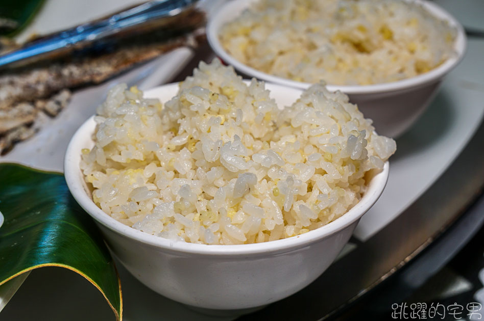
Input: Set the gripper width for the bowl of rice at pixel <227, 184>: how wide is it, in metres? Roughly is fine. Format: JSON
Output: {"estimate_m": 0.11}
